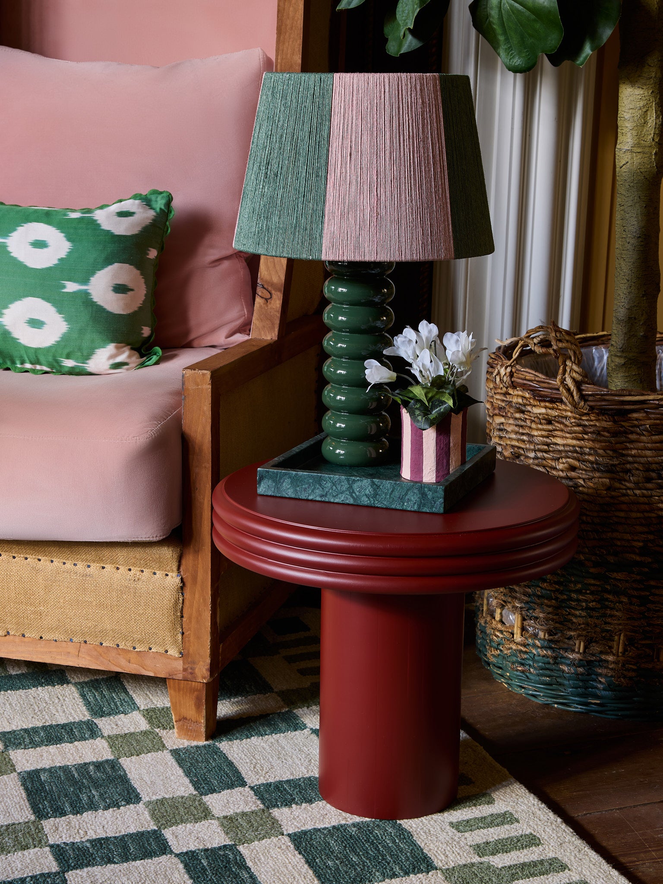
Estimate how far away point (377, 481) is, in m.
2.84
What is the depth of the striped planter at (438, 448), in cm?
282.1
